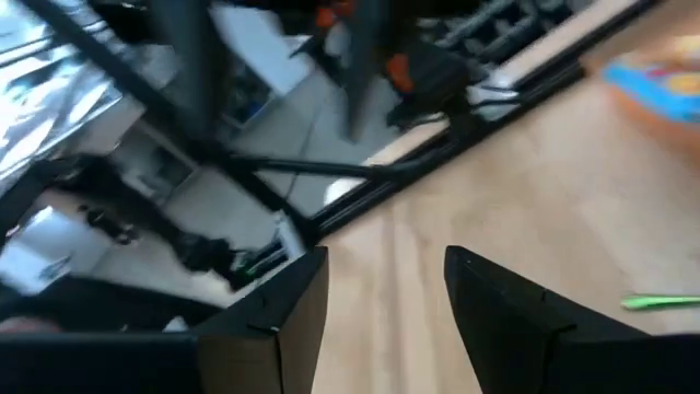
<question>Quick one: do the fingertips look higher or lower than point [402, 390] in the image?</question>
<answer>higher</answer>
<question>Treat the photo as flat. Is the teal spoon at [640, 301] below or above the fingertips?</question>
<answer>below</answer>
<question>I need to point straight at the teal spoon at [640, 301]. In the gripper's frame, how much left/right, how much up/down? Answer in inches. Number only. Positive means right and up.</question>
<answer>[8.7, -4.7]</answer>
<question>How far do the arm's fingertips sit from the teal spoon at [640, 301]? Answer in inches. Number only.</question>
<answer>11.3</answer>
